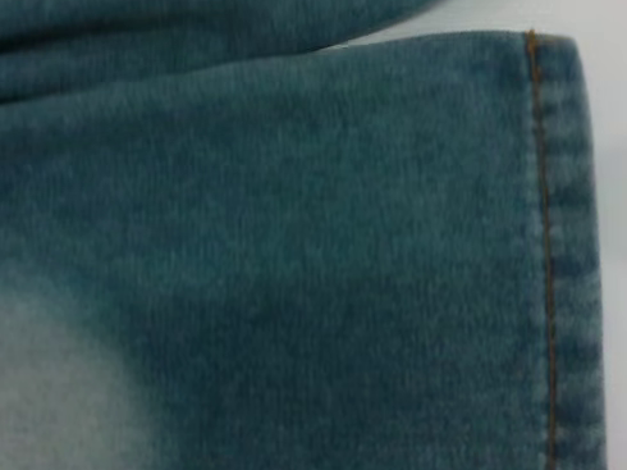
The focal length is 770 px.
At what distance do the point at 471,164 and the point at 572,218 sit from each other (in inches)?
1.33

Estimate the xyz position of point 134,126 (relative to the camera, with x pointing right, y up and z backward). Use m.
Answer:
(-0.060, 0.037, -0.261)

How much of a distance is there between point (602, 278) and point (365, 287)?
68mm

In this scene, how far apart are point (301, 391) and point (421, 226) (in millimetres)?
61

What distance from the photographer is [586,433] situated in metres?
0.215

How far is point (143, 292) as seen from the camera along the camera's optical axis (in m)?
0.247

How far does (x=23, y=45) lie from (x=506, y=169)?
17.0cm

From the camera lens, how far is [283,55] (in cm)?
26.2

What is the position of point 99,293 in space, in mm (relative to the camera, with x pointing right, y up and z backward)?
(-69, -19, -250)

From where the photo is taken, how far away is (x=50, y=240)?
0.259 metres

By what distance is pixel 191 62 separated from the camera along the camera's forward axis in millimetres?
264

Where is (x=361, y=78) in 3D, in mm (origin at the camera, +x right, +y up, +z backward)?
(16, 51, -254)

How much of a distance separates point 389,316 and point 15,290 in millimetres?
123

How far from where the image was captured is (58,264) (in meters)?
0.256

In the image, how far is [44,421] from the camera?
0.792 ft

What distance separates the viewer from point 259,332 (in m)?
0.237

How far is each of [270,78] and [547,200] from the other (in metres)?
0.097

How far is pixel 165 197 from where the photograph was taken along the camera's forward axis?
254 mm
